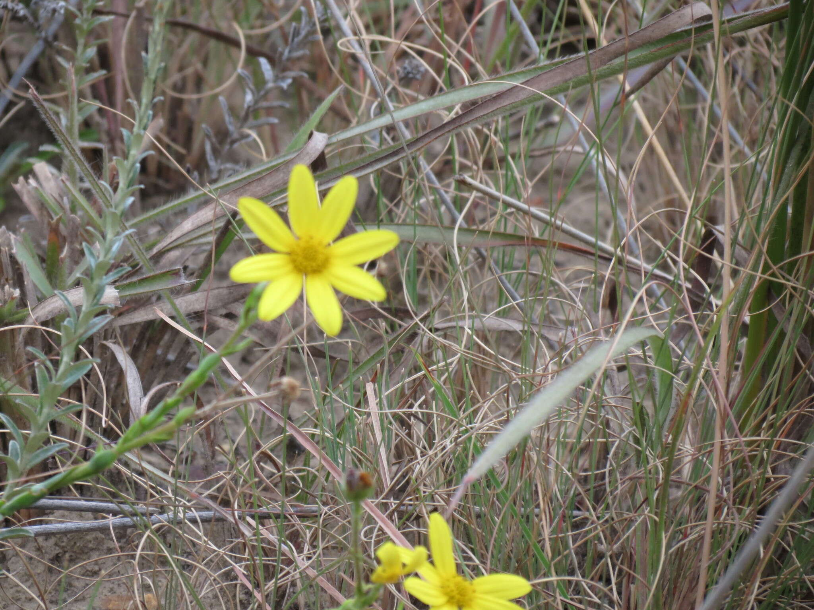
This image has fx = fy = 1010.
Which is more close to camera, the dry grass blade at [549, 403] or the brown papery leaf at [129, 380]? dry grass blade
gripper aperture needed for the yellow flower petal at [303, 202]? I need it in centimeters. 0.5
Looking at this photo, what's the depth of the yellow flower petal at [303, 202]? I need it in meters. 0.183
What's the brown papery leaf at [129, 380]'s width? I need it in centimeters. 0.4
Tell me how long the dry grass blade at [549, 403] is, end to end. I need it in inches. 1.9
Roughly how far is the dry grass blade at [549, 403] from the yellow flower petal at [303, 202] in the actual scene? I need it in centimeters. 5.7
